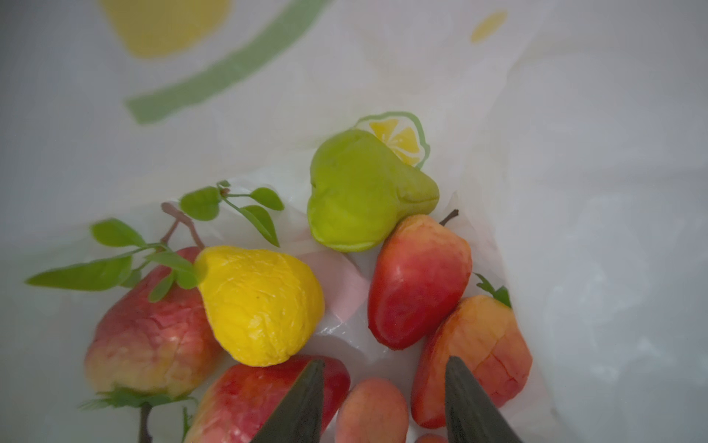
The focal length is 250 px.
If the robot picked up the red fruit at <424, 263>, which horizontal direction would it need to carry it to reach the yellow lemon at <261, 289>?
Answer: left
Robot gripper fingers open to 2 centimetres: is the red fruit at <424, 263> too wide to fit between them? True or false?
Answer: true
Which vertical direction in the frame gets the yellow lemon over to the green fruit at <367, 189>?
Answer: up
